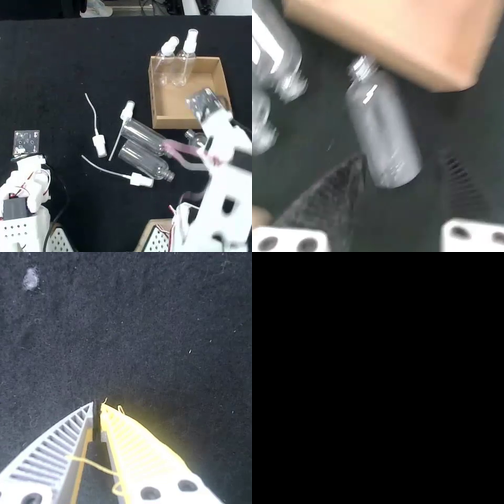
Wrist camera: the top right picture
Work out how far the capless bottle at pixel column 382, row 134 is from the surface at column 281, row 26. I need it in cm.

11.8

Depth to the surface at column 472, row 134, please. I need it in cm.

26.6

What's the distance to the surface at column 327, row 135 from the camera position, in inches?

8.4

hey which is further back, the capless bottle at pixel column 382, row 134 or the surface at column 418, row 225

surface at column 418, row 225

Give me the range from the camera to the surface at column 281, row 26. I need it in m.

0.185

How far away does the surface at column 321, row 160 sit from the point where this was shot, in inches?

8.5

